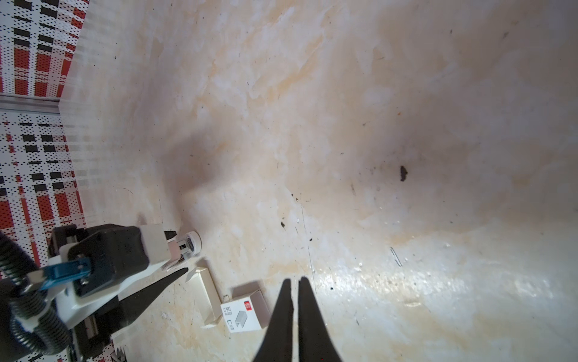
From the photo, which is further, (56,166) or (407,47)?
(56,166)

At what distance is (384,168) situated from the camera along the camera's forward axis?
5.07 inches

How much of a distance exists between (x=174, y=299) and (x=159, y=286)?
14.8cm

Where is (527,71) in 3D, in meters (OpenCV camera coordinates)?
(0.106, -0.045, 0.091)

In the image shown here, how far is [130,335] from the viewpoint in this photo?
0.48m

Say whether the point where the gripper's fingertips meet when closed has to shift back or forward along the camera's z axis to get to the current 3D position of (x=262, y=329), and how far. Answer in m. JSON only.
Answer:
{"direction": "back", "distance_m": 0.028}

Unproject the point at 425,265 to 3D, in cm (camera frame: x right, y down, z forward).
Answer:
(8.0, 5.0, 12.3)

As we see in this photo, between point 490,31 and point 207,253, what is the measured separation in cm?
29.9

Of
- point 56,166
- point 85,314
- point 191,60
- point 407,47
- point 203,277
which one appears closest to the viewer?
point 407,47

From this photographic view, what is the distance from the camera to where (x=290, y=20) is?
6.02 inches

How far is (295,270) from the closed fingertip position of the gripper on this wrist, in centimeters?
8.9

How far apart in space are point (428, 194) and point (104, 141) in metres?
0.56

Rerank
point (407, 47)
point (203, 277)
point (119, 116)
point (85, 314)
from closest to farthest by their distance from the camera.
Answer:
point (407, 47) → point (85, 314) → point (203, 277) → point (119, 116)

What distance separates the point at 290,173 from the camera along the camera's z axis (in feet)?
0.56

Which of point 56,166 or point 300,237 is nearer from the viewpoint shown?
point 300,237

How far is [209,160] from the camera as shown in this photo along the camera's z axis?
0.750 ft

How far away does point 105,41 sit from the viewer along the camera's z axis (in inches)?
13.87

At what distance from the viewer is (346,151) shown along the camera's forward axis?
14.1cm

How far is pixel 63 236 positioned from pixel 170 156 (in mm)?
130

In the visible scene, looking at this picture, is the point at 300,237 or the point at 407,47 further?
the point at 300,237

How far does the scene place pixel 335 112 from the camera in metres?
0.14

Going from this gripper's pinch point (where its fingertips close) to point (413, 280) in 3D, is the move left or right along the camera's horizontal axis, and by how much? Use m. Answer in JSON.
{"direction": "right", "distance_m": 0.077}

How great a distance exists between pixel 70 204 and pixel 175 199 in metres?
0.63

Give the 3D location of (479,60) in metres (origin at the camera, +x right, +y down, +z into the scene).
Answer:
(0.092, -0.054, 0.099)

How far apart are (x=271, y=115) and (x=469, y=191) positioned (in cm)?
14.1

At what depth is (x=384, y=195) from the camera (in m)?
0.13

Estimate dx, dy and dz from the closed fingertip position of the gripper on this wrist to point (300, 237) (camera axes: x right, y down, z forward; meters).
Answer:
(0.007, -0.003, 0.077)
